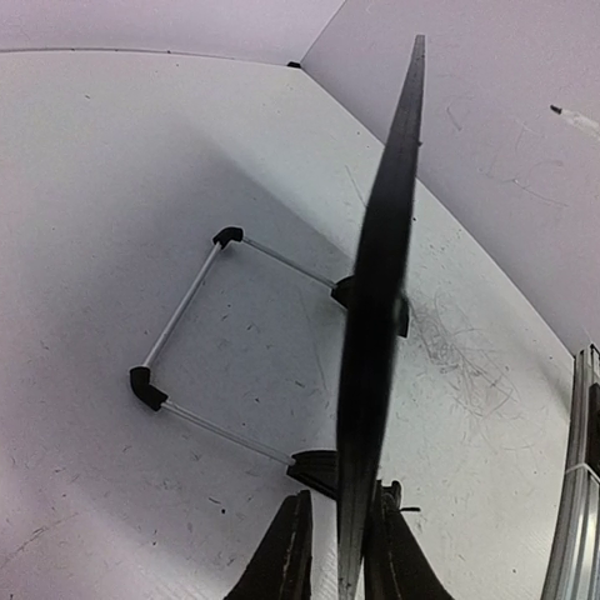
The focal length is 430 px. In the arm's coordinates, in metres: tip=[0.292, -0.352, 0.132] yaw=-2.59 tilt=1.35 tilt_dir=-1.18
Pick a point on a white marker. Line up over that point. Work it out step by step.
White marker: pixel (596, 128)
Spot straight below the gripper: (188, 569)
Gap right in the picture ≈ 0.100 m
Gap up in the picture ≈ 0.182 m
Picture right, in the arm's axes = (cos(yaw), sin(yaw)) = (cos(-2.59), sin(-2.59)) = (-0.852, -0.524)
Picture up, in the arm's axes = (-sin(yaw), cos(yaw)) = (0.524, -0.852)
Move = gap right × picture right + gap up × picture up = 0.100 × (-0.852, -0.524) + 0.182 × (0.524, -0.852) = (0.010, -0.207) m
Goal = tip + move = (0.292, -0.352) + (0.010, -0.207) = (0.302, -0.559) m
Length of the move = √(0.010² + (-0.207)²) = 0.207 m
Lined up to begin with (within 0.02 m)? 0.207 ≥ 0.02, so no
